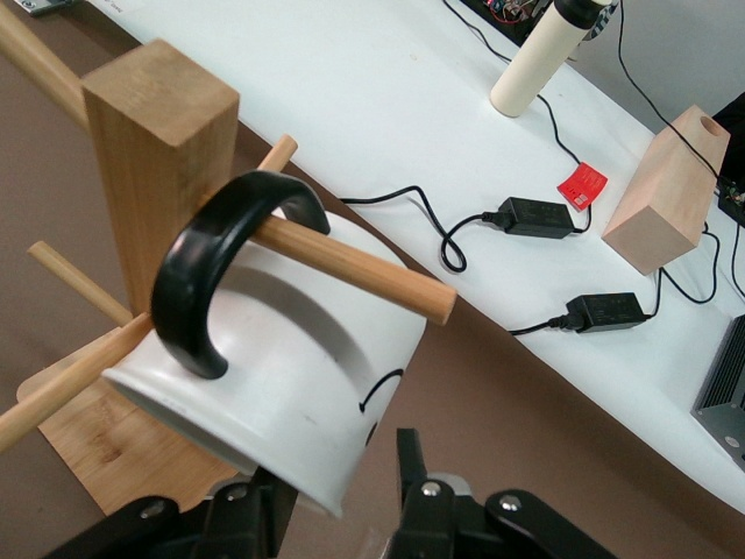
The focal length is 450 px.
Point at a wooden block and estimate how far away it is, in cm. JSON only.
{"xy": [668, 192], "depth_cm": 68.6}
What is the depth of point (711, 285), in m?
0.776
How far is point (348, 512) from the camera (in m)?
0.392
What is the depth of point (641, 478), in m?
0.523
